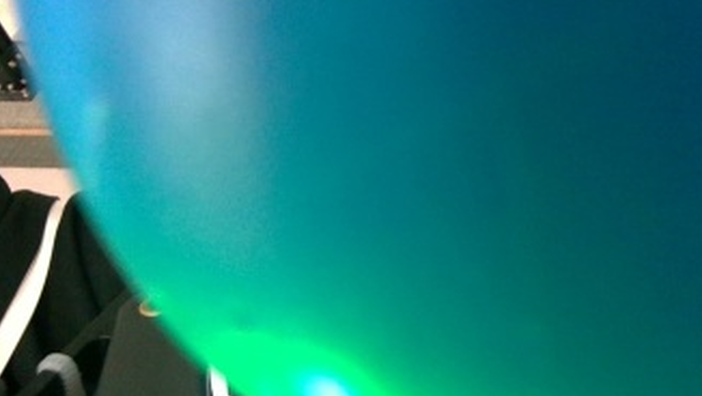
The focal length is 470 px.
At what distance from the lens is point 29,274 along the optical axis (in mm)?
325

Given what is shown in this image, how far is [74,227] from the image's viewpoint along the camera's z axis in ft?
1.206

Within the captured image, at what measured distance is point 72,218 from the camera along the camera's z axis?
37.4 cm

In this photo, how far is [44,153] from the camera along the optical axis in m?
1.370

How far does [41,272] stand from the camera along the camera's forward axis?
329 mm

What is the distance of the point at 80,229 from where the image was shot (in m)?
0.367

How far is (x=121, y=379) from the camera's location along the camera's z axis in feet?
0.219
